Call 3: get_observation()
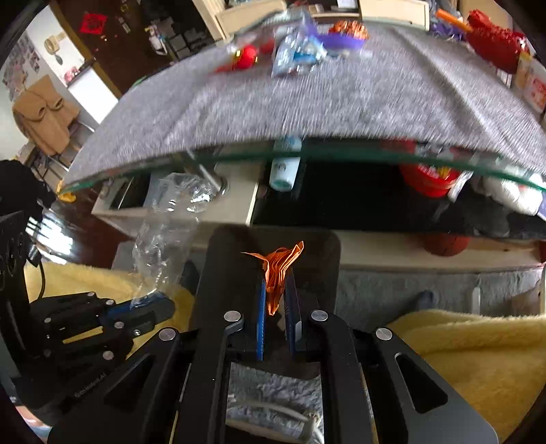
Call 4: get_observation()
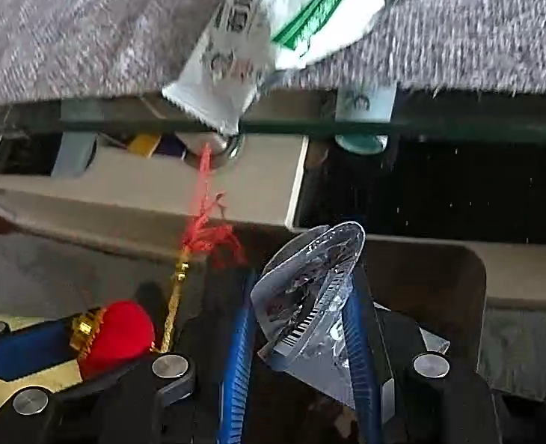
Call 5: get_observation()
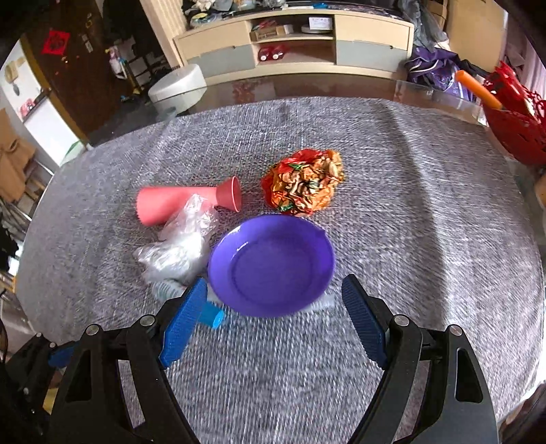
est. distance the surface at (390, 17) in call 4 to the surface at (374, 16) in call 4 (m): 0.006
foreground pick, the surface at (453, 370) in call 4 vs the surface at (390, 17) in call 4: surface at (453, 370) in call 4
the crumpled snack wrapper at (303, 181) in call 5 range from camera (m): 0.133
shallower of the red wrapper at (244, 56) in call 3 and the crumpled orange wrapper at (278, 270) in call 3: crumpled orange wrapper
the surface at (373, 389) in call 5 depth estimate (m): 0.092
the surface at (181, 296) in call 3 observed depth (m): 0.403
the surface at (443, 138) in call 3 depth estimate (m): 0.107
